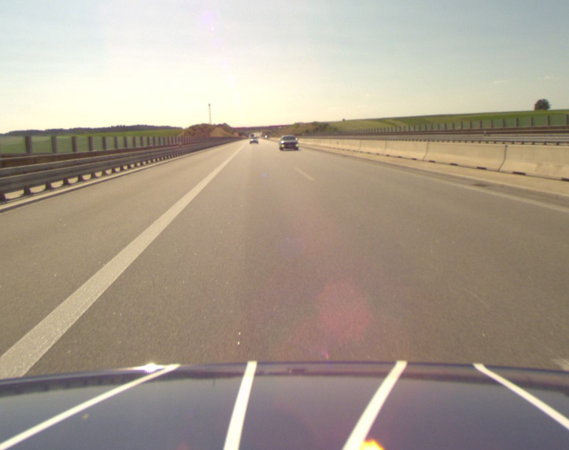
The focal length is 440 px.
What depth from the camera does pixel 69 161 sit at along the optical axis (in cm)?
1753

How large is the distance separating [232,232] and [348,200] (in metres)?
4.10

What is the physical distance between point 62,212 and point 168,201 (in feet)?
8.64

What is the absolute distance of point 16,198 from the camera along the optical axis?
40.1ft

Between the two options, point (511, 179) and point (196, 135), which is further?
point (196, 135)

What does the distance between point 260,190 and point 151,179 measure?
6.63m

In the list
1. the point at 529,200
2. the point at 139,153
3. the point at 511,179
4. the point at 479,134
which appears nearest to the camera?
the point at 529,200

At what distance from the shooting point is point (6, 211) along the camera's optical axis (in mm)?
10132

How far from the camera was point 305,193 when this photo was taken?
492 inches

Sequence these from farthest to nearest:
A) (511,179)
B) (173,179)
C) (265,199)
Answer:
(173,179)
(511,179)
(265,199)

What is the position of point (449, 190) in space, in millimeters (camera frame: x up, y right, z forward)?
(992, 4378, 12293)

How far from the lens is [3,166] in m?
13.0

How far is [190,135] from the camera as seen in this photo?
175 ft

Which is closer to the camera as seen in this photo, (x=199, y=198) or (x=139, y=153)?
(x=199, y=198)

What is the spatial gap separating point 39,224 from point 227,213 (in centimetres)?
385

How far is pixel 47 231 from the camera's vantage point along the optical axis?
814 centimetres

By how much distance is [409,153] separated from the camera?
2179 centimetres

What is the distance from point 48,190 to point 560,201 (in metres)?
13.8

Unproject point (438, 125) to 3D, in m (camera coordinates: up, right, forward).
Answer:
(12.15, 18.32, 53.46)

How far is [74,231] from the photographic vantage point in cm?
803

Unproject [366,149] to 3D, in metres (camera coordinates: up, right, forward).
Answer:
(5.15, 5.36, 29.70)

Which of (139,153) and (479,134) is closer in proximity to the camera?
(139,153)

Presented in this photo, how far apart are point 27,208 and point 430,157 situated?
15.4 meters
